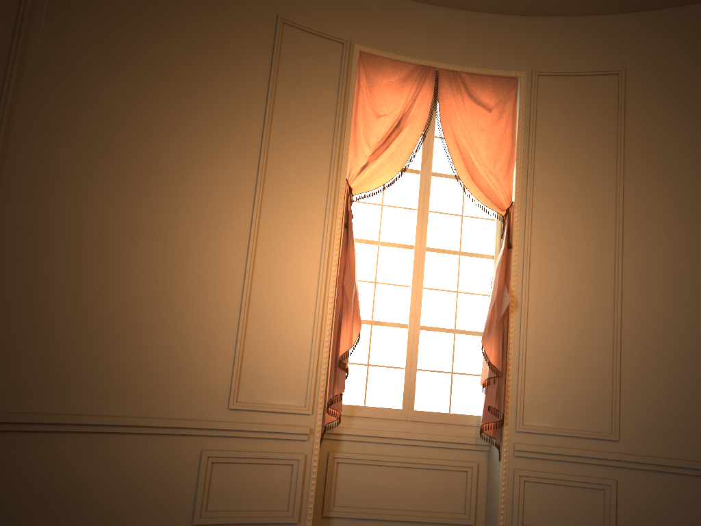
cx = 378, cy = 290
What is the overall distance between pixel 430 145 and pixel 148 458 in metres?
3.08

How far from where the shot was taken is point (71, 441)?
3.35 meters

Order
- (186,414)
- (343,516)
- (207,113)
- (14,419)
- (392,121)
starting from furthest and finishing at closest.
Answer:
(392,121) → (343,516) → (207,113) → (186,414) → (14,419)

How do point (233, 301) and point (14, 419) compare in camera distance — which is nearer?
point (14, 419)

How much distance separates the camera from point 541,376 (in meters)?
4.41

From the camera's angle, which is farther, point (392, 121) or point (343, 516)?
point (392, 121)

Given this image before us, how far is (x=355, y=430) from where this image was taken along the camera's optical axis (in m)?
4.42

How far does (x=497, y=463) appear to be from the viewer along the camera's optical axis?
441 centimetres

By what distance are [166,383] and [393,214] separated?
212cm

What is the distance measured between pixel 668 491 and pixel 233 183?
358 centimetres

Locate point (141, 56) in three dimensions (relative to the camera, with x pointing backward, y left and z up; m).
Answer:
(-3.77, 1.47, 1.45)

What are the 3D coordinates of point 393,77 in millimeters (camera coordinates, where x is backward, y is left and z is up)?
(-4736, -115, 1669)

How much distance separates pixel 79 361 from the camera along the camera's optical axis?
11.2ft

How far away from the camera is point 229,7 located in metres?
4.20

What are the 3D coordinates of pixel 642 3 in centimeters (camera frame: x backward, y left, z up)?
(-466, -202, 221)

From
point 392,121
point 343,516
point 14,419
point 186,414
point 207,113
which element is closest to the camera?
point 14,419

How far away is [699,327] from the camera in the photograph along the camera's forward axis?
418cm

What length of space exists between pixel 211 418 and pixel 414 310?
5.56ft

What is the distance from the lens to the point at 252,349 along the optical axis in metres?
4.05

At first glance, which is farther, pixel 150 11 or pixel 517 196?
pixel 517 196

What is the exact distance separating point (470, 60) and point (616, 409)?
9.49 feet

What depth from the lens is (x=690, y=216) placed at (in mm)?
4342

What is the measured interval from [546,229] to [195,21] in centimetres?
288
